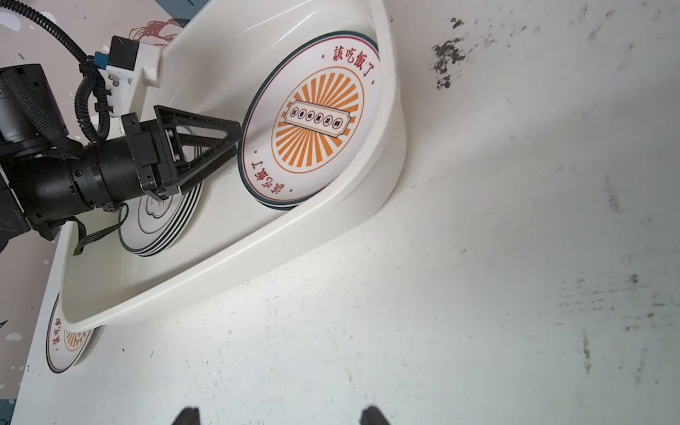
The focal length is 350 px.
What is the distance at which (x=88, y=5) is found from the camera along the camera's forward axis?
1.498ft

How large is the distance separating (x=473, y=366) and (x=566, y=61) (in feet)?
0.669

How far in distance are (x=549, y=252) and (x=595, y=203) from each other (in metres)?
0.036

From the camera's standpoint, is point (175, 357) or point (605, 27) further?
point (175, 357)

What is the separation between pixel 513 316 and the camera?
0.766 feet

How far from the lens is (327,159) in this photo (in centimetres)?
33.1

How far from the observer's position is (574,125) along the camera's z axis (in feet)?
0.839

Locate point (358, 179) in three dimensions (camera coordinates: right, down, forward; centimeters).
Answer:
(0.9, -1.9, 21.9)

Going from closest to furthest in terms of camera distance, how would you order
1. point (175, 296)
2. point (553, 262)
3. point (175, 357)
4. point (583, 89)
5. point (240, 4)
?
point (553, 262) → point (583, 89) → point (175, 296) → point (175, 357) → point (240, 4)

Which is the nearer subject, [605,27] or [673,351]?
[673,351]

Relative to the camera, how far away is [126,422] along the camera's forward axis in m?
0.371

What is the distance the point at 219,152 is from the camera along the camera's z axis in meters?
0.316

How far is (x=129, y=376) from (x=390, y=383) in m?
0.346

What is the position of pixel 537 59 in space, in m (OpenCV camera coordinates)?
(0.138, -0.103, 0.284)

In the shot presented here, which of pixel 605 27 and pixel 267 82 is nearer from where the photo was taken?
pixel 605 27

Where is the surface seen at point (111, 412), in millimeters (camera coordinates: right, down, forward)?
(-292, 241, 390)

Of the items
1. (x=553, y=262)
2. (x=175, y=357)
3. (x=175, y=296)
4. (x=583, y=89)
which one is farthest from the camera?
(x=175, y=357)

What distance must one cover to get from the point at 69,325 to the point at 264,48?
0.396m

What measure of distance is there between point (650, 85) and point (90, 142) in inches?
16.32

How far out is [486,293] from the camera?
245 millimetres

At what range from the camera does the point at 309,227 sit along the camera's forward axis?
0.248 m

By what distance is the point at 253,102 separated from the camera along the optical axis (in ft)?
1.326

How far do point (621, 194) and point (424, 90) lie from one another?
155mm
